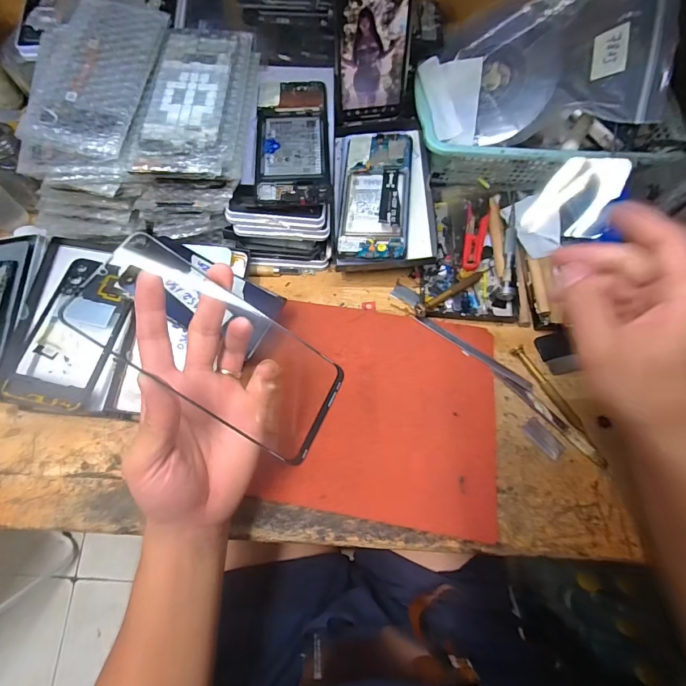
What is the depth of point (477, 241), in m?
0.427
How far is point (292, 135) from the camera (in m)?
0.395
